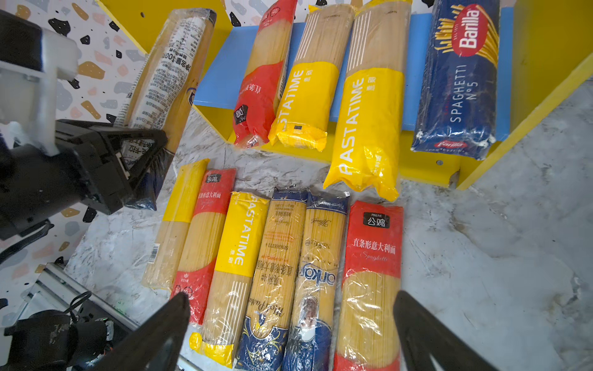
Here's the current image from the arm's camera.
(1) Based on this photo, what's the distance between the dark blue pack at column 456, row 124 and the red pack at column 262, row 85?
Solution: around 9.5 in
(2) In the real world, how wide is the yellow pack at column 365, row 157?
Solution: around 2.8 in
(3) I need the length of the yellow pack at column 365, row 157.
Solution: around 6.0 in
